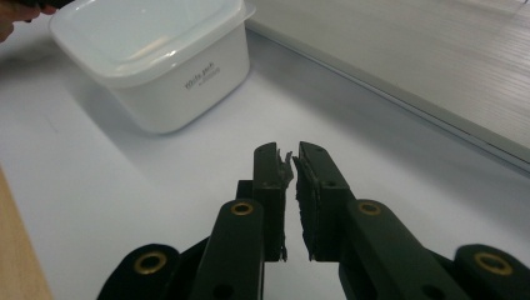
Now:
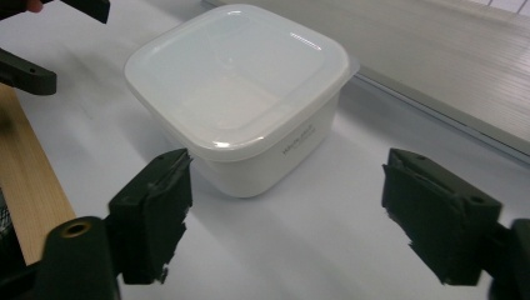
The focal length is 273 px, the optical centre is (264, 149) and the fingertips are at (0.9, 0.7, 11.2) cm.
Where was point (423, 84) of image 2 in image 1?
[421, 87]
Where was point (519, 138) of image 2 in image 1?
[522, 146]
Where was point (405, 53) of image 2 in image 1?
[401, 51]
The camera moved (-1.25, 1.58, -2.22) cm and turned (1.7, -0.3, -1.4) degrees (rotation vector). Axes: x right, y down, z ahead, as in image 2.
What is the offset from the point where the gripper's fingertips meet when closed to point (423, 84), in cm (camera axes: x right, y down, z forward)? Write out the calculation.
Same point in image 1: (421, 87)
Lens distortion: small
Without the rotation = (421, 87) rotated by (-1.7, 0.3, 1.4) degrees = (423, 99)
Disparity in y = 99 - 84 = 15 px
Pixels from centre = 99 - 149 = -50 px
Depth = (focal length · move down - pixels from centre · move ahead) / disparity = (273 · 1.58 - (-50) · (-2.22)) / 15 = (431.34 - 111) / 15 = 320.34 / 15 = 21.4 cm
Right of the camera ≈ 12.6 cm
Down from the camera ≈ -5.2 cm
From the fingertips = (right, down, depth) - fingertips = (12.6, -5.2, 21.4) - (0.9, 0.7, 11.2) = (11.7, -5.9, 10.2) cm
Between the fingers? no
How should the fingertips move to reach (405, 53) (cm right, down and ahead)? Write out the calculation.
Same point in image 1: (401, 51)
Lens distortion: small
Without the rotation = (401, 51) rotated by (-1.7, 0.3, 1.4) degrees = (404, 63)
Disparity in y = 63 - 53 = 10 px
Pixels from centre = 63 - 149 = -86 px
Depth = (focal length · move down - pixels from centre · move ahead) / disparity = (273 · 1.58 - (-86) · (-2.22)) / 10 = (431.34 - 190.92) / 10 = 240.42 / 10 = 24.0 cm
Right of the camera ≈ 12.5 cm
Down from the camera ≈ -8.6 cm
From the fingertips = (right, down, depth) - fingertips = (12.5, -8.6, 24.0) - (0.9, 0.7, 11.2) = (11.6, -9.3, 12.8) cm
Between the fingers? no
